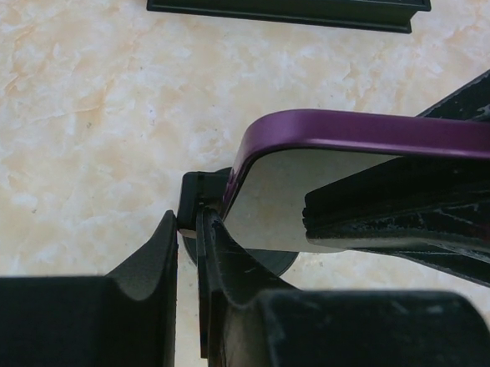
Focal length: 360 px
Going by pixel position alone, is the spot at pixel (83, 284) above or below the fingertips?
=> below
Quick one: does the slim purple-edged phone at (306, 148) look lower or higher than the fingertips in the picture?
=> higher
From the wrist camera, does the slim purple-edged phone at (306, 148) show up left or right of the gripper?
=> right
